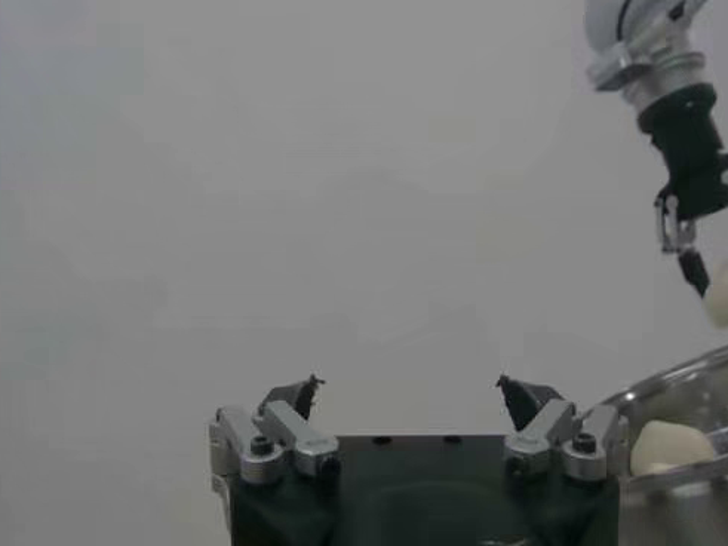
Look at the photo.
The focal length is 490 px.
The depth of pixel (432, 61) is 32.7 inches.
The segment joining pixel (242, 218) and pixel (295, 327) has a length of 7.2 inches.
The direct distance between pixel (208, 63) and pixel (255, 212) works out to 10.6 inches.
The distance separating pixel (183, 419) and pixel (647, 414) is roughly 22.5 inches.
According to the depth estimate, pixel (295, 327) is 28.0 inches from the camera.
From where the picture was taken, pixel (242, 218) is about 29.2 inches away.
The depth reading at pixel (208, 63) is 31.4 inches.
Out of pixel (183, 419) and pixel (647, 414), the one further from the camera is pixel (183, 419).
